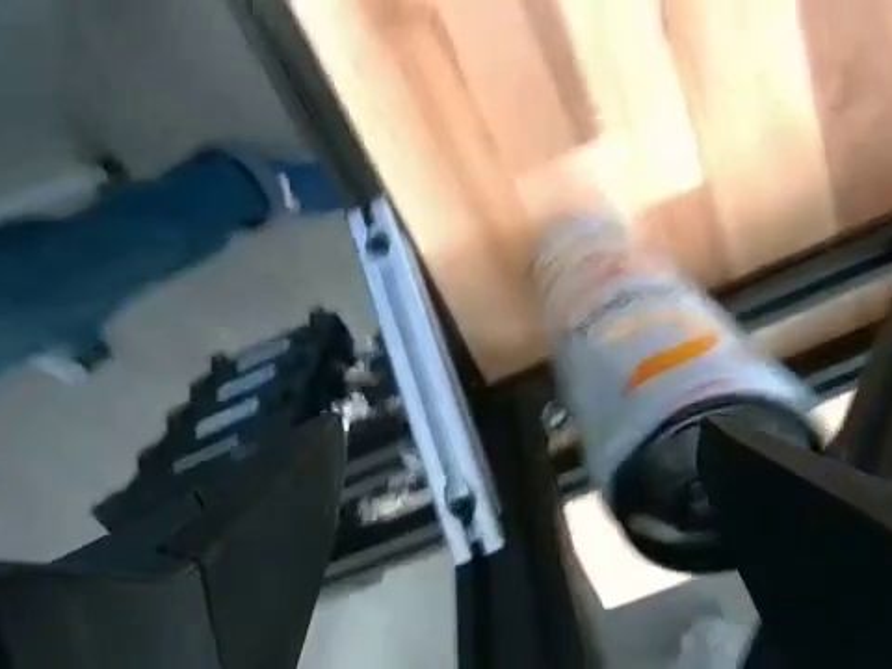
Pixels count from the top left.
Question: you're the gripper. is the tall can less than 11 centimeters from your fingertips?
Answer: yes

